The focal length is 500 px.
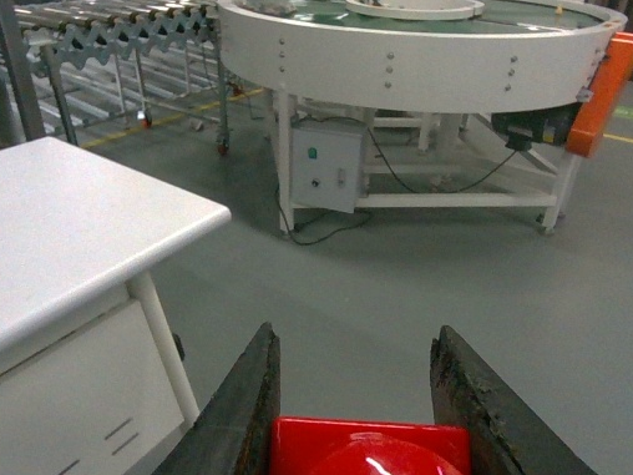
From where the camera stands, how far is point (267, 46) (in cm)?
172.8

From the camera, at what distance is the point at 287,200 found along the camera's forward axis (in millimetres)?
1978

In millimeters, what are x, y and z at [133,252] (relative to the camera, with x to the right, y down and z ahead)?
(-228, 19, 618)

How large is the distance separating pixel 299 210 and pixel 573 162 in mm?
1161

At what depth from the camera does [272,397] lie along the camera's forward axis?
78 millimetres

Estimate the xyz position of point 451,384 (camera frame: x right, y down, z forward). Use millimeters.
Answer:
(22, 24, 82)

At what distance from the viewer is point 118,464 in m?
0.80

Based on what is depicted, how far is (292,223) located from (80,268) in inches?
57.49

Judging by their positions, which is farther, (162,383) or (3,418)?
(162,383)

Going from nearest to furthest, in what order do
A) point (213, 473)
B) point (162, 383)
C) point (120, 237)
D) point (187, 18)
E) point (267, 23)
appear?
point (213, 473)
point (120, 237)
point (162, 383)
point (267, 23)
point (187, 18)

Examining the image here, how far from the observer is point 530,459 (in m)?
0.07

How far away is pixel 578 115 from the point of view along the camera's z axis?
71.15 inches

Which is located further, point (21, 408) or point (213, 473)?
point (21, 408)

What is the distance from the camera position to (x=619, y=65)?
173.0cm

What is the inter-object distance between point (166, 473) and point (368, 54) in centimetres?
162.4

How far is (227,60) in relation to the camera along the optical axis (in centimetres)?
198.5

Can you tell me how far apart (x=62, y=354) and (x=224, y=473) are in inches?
29.37

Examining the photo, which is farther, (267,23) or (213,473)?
(267,23)

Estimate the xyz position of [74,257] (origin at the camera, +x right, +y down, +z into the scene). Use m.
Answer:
(-0.300, 0.025, 0.610)

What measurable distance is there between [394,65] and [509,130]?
2.208 feet

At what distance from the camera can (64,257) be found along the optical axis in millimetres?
610

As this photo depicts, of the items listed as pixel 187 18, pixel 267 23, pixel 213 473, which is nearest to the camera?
pixel 213 473

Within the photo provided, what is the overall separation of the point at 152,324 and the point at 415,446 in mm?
806
